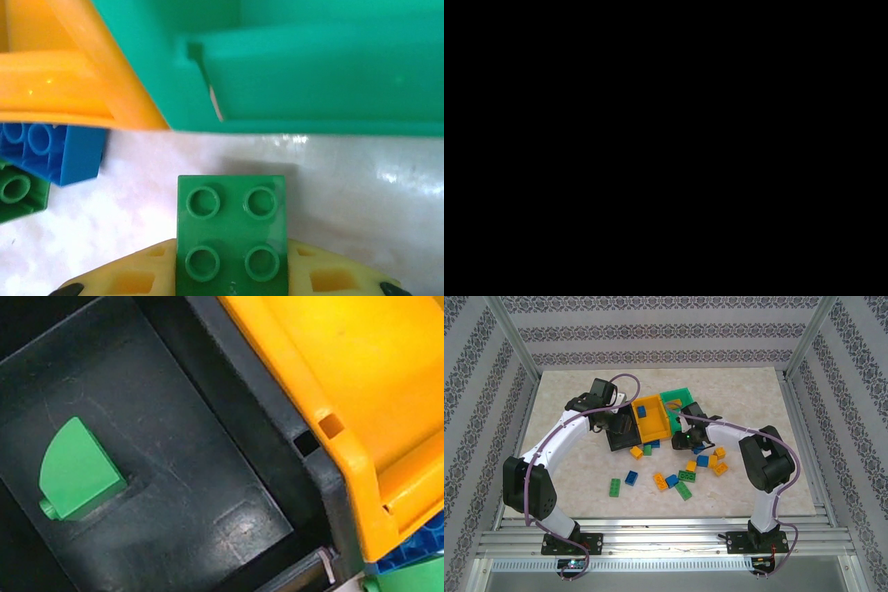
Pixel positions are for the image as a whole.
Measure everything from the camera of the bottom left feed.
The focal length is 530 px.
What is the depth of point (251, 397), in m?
0.18
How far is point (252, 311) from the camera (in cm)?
17.3
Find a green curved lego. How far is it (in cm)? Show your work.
Position in the image: (76, 473)
Edges: (42, 492), (103, 449)
Size in the image = sqrt((103 - 42)^2 + (492 - 449)^2) = 75 px
True size: about 3.0 cm
Distance from the camera = focal length * true size / size in the image = 530 * 3.0 / 75 = 21.2 cm
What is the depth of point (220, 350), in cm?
17.6
